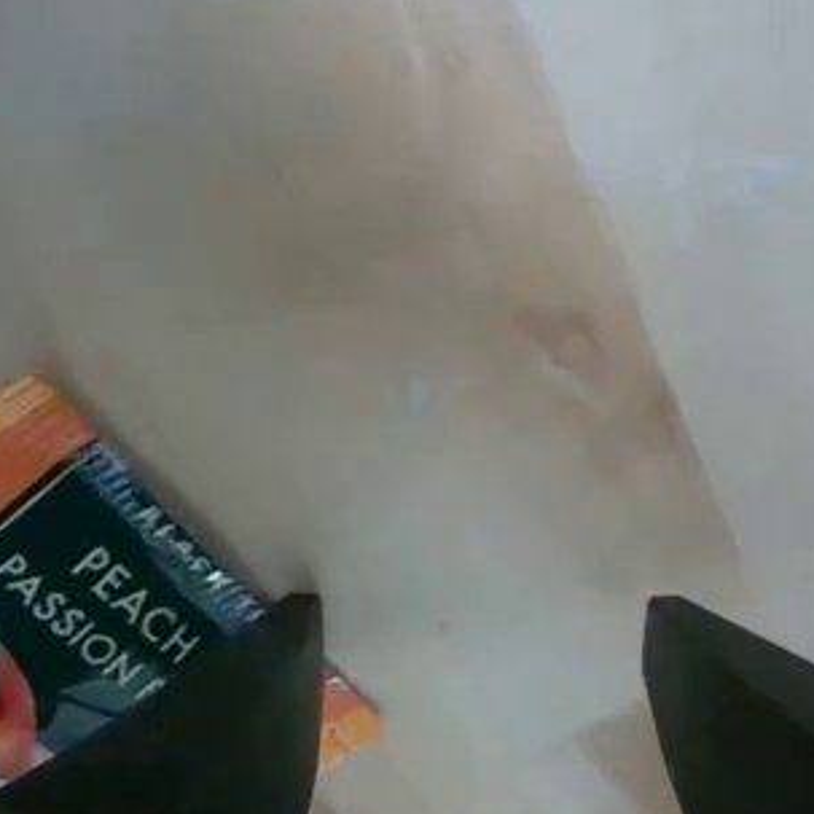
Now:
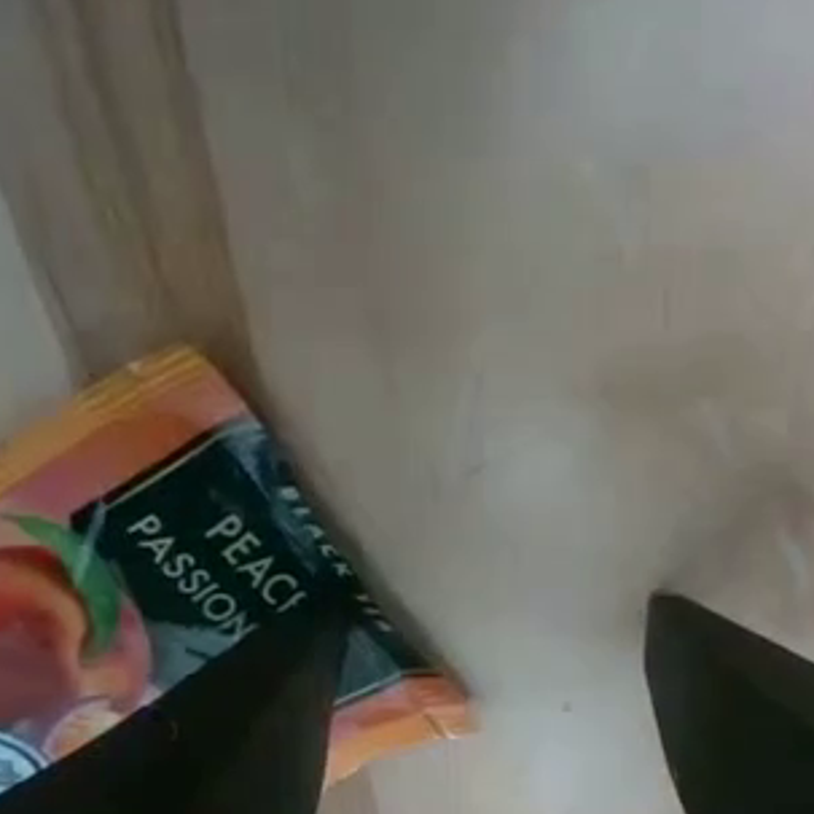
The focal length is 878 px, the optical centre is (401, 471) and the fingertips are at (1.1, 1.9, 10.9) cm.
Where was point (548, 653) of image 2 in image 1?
[404, 566]
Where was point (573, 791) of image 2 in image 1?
[506, 714]
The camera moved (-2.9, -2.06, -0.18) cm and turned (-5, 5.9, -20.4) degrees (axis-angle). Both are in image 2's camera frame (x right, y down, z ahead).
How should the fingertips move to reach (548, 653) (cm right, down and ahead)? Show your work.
Match in image 1: (404, 566)
Lens distortion: small
Corrected for the turn = (404, 566) rotated by (5, -5.9, 20.4) degrees = (295, 470)
Parallax in x = 295 - 548 = -253 px
Pixels from centre = 295 - 401 = -106 px
Depth = (focal length × move right - pixels from centre × move ahead) / parallax = (878 × (-2.9) - (-106) × (-0.18)) / (-253) = (-2546.2 - 19.08) / (-253) = -2565.28 / (-253) = 10.1 cm
Right of the camera = (x - centre x) × depth / focal length = (548 - 401) × 10.1 / 878 = 1.7 cm
Down from the camera = (y - centre y) × depth / focal length = (653 - 471) × 10.1 / 878 = 2.1 cm
Offset = (right, down, depth) - fingertips = (1.7, 2.1, 10.1) - (1.1, 1.9, 10.9) = (0.6, 0.2, -0.8) cm
Is that point where the fingertips would close? yes
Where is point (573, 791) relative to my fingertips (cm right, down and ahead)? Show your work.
Match in image 1: (506, 714)
Lens distortion: small
Corrected for the turn = (506, 714) rotated by (5, -5.9, 20.4) degrees = (340, 639)
Parallax in x = 340 - 573 = -233 px
Pixels from centre = 340 - 401 = -61 px
Depth = (focal length × move right - pixels from centre × move ahead) / parallax = (878 × (-2.9) - (-61) × (-0.18)) / (-233) = (-2546.2 - 10.98) / (-233) = -2557.18 / (-233) = 11.0 cm
Right of the camera = (x - centre x) × depth / focal length = (573 - 401) × 11.0 / 878 = 2.2 cm
Down from the camera = (y - centre y) × depth / focal length = (791 - 471) × 11.0 / 878 = 4.0 cm
Offset = (right, down, depth) - fingertips = (2.2, 4.0, 11.0) - (1.1, 1.9, 10.9) = (1.1, 2.1, 0.1) cm
Is that point where the fingertips would close? no
